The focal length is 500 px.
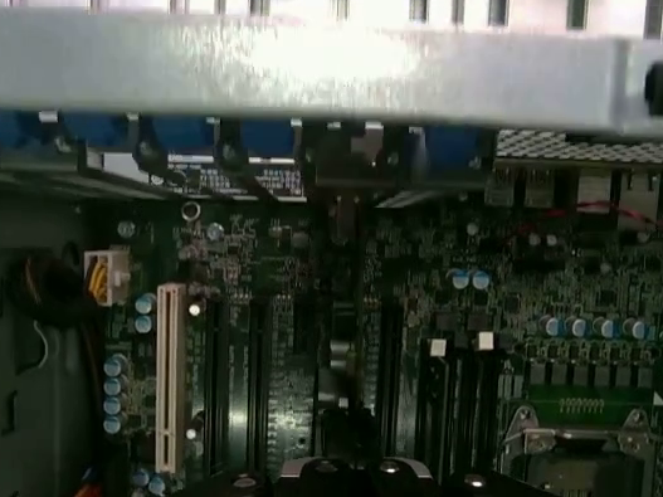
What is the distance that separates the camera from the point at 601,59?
84 millimetres

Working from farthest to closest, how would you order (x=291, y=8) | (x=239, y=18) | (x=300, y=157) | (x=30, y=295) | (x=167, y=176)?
(x=291, y=8) > (x=30, y=295) > (x=167, y=176) > (x=300, y=157) > (x=239, y=18)

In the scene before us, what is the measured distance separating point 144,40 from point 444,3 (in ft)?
0.699

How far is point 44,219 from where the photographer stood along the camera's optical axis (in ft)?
0.631

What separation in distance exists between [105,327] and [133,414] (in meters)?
0.044

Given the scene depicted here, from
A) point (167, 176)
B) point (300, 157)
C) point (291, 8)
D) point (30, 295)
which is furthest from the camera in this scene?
point (291, 8)

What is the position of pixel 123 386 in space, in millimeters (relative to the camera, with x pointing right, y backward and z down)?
(-98, -228, 65)

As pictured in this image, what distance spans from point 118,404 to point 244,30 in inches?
7.77

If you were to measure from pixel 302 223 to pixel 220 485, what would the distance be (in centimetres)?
14.9

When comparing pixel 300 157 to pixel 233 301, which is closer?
pixel 300 157

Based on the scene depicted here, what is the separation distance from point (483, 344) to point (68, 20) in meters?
0.191

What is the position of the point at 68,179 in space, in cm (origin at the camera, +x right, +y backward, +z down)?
(-7.4, -13.7, -1.9)

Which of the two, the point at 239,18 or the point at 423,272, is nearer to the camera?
the point at 239,18

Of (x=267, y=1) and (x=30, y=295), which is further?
(x=267, y=1)

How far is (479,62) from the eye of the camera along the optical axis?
8.3 centimetres

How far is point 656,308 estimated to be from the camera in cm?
23.8

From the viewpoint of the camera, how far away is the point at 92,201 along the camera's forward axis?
224 mm

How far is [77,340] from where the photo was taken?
0.217 m

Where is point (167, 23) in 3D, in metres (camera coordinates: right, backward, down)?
(-0.026, -0.081, -0.036)

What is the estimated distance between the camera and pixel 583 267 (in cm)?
23.6

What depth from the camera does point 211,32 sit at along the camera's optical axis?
8.1 centimetres

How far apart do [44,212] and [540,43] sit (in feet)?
0.604

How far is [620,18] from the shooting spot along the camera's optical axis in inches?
10.09
